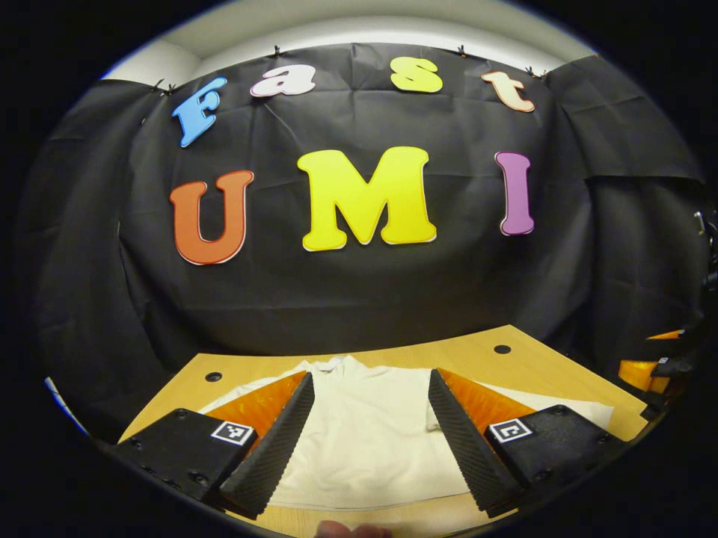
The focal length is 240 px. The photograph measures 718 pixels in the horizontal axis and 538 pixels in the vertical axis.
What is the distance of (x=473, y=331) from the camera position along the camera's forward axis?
2.128 feet

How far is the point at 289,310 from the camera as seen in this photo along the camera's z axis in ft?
1.986

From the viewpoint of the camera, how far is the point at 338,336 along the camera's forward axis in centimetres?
62.8

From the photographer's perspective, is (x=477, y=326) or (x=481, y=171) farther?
(x=477, y=326)

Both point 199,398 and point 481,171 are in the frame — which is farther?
point 481,171

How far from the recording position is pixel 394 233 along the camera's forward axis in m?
0.565

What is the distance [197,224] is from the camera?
55.7 centimetres

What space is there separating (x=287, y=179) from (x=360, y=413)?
23.93 inches

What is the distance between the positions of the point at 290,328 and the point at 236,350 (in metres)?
0.219

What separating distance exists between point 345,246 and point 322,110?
1.433 ft

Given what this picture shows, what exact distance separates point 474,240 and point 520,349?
0.362m

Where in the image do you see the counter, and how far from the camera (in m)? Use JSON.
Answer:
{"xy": [534, 367], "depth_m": 0.410}

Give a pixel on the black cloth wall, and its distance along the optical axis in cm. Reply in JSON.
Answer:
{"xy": [363, 298], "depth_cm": 60.3}

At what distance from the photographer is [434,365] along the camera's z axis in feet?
1.707

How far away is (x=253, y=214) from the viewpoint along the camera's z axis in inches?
21.91

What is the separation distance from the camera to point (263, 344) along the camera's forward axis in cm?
62.7

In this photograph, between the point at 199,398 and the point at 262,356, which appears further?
the point at 262,356

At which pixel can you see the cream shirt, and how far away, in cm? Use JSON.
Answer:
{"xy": [363, 433], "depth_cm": 30.7}

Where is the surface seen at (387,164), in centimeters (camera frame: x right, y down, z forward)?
(6.7, -29.3, 53.3)

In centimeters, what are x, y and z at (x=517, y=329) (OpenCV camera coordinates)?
(49.4, 21.6, 61.1)
